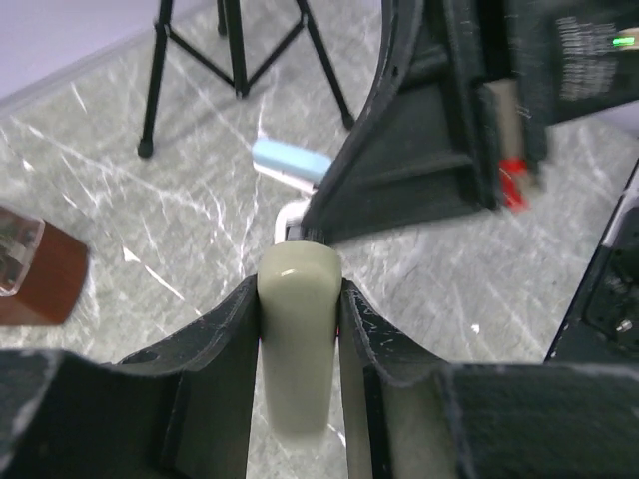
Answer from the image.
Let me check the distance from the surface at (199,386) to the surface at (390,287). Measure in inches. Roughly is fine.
Looks like 15 in.

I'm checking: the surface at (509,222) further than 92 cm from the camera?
No

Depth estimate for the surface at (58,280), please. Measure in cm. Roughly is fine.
38 cm from the camera.

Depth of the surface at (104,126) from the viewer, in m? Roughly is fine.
That's 0.52 m.

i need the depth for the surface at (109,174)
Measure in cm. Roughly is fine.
The camera is 48 cm from the surface at (109,174).

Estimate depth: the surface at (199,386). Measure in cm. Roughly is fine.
The surface at (199,386) sits about 7 cm away.

